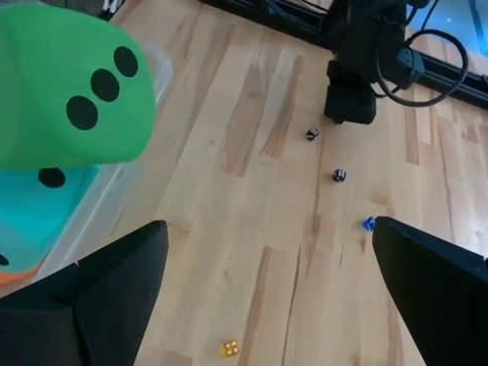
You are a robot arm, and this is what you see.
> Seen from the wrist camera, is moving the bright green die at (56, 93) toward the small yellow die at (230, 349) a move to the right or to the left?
Right.
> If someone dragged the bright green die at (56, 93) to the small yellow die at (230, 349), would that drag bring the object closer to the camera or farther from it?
Farther.
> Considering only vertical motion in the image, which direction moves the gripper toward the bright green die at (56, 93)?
Up.
